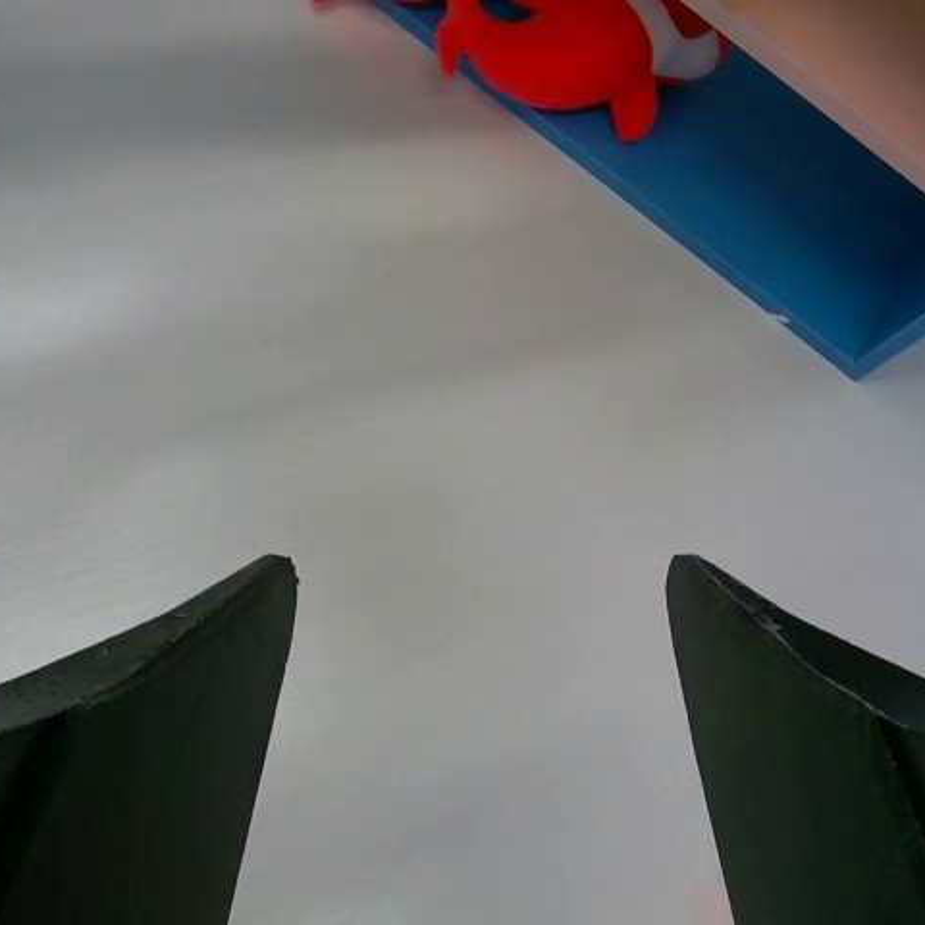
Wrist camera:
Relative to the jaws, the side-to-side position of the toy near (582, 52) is 2.3 in to the right.
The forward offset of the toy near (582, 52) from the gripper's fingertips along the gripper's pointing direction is 16.8 in.
